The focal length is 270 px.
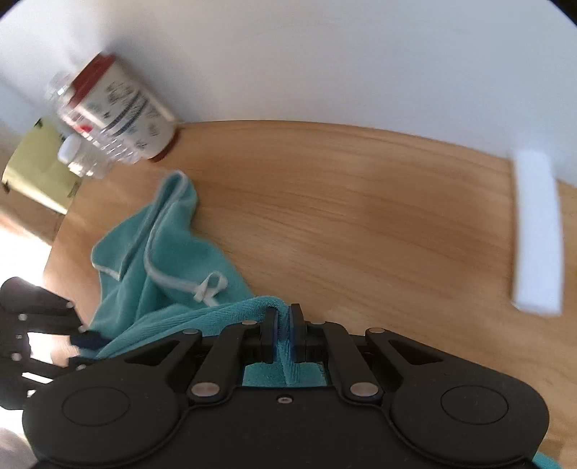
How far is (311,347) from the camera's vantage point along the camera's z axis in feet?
0.29

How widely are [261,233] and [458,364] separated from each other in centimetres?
19.7

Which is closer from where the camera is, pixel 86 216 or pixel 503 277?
pixel 503 277

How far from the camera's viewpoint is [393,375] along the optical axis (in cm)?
6.2

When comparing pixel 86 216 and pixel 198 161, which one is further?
pixel 86 216

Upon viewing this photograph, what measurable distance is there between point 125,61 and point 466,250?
0.43m

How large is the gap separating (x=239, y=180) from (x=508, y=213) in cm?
25.2

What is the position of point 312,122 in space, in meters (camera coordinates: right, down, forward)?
(0.033, -0.131, 0.261)

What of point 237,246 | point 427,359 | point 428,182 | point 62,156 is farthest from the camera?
point 62,156

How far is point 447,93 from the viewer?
0.485 ft

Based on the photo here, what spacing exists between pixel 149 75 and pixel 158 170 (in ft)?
0.46

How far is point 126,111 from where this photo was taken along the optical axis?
0.901 ft

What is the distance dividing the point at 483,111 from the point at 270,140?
8.38 inches

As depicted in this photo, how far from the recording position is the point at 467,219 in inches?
6.52

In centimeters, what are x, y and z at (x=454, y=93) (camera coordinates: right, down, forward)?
(12.9, -11.3, 14.5)

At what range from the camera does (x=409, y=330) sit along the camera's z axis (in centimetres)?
16.0

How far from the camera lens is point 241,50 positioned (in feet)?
0.64

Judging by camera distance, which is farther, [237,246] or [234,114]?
[234,114]

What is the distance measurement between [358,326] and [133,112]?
13.93 inches

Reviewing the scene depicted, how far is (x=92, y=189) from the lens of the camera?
1.520ft

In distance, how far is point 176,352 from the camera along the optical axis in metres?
0.07

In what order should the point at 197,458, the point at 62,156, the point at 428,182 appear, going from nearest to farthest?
1. the point at 197,458
2. the point at 428,182
3. the point at 62,156

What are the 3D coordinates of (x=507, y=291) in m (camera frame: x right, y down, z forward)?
(0.157, 0.030, 0.136)
